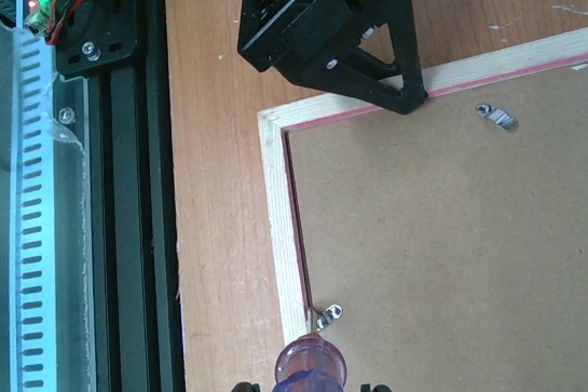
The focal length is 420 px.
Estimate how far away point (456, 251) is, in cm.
22.7
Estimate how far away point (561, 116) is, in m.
0.222
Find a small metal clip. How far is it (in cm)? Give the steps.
Location: (502, 118)
Edges: (477, 104), (516, 127)
Apparent size = sqrt((516 - 477)^2 + (127 - 104)^2) = 45 px
True size ≈ 2.4 cm
Depth = focal length * true size / apparent size = 420 * 2.4 / 45 = 22.4 cm
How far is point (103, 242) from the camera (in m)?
0.290
